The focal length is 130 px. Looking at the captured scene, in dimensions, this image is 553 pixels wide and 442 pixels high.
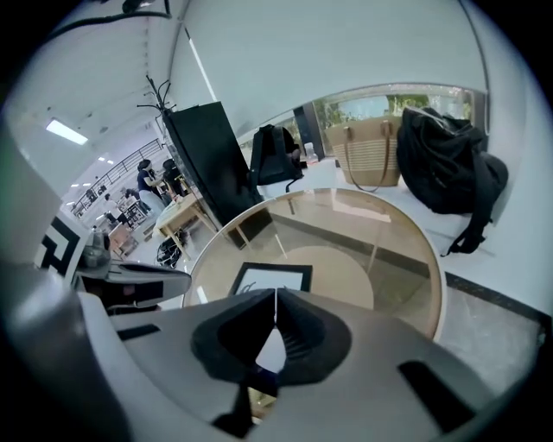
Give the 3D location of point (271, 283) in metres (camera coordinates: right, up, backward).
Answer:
(-0.012, -0.112, -0.221)

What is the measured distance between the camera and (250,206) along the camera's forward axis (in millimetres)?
1012

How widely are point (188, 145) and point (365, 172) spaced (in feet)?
3.01

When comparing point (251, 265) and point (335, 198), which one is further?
point (335, 198)

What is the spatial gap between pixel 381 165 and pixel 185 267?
171.5 cm

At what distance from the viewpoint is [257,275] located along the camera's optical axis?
24.2cm

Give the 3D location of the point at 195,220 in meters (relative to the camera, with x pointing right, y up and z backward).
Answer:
(-1.336, 0.017, -1.901)

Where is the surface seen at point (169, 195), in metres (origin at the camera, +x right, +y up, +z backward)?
(-2.187, 0.526, -2.155)

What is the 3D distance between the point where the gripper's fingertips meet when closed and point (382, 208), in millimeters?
371

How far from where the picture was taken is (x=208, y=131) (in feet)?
2.17

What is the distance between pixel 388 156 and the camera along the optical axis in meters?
0.36

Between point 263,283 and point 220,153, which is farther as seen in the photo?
point 220,153

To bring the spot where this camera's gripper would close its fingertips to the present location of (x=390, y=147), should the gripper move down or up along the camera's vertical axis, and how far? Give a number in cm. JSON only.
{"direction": "up", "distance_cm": 31.4}

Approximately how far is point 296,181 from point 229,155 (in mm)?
491

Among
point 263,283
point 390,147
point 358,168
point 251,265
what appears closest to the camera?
point 263,283

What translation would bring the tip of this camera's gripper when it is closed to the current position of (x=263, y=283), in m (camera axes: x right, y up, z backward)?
(-0.020, -0.061, -0.119)

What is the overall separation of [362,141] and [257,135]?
69.7 centimetres

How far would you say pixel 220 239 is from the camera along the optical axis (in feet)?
1.44

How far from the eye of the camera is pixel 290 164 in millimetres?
724

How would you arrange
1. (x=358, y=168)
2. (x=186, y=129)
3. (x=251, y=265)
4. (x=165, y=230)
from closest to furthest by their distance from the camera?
1. (x=251, y=265)
2. (x=358, y=168)
3. (x=186, y=129)
4. (x=165, y=230)

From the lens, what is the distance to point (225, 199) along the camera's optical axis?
33.62 inches

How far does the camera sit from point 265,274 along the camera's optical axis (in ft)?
0.78

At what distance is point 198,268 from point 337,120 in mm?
1083

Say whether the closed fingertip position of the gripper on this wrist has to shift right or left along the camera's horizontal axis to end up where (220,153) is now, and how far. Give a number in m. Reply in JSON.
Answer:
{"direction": "left", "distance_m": 0.370}

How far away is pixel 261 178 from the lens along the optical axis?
83.2cm

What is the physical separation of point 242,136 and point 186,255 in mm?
1306

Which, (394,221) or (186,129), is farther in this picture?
(186,129)
